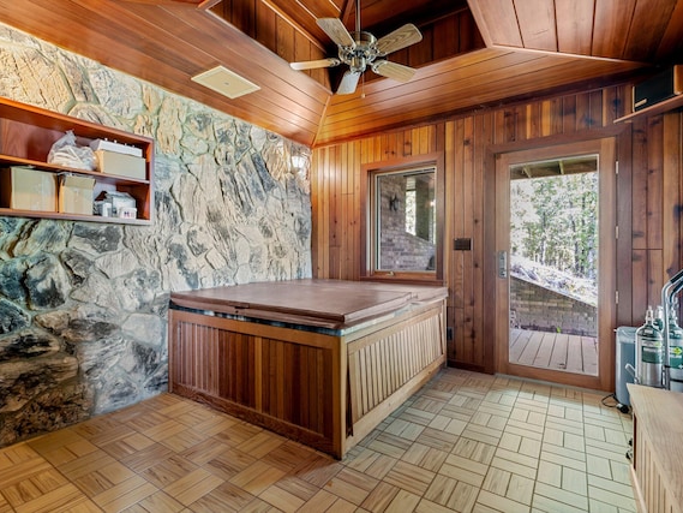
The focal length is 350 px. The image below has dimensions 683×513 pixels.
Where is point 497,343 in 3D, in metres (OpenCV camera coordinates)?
(1.47, 0.81, 3.26)

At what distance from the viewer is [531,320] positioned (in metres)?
3.24

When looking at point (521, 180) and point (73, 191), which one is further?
point (521, 180)

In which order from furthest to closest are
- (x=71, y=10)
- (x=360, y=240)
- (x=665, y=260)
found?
(x=360, y=240), (x=665, y=260), (x=71, y=10)

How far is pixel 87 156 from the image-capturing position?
7.76ft

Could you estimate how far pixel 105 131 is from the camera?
2.45 meters

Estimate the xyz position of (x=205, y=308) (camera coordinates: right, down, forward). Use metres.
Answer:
(-1.02, 0.39, 2.63)

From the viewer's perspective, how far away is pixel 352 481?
1.82 metres

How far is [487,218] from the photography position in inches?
130

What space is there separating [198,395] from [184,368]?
26 cm

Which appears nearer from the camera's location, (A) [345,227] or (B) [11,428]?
(B) [11,428]

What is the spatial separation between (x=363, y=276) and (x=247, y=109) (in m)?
2.17

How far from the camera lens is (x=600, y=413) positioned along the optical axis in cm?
250

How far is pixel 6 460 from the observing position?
200cm

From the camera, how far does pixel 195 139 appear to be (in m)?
3.14

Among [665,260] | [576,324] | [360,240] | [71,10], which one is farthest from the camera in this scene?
[360,240]

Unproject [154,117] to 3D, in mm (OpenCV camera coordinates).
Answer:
(-1514, -1127, 2835)

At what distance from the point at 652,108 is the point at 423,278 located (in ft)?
7.44

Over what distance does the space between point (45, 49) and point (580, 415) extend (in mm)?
4355

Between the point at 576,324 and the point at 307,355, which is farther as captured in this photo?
the point at 576,324

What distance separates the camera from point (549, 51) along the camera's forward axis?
2.52 m

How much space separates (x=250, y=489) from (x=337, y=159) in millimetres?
3511

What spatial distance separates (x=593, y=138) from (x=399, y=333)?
89.5 inches
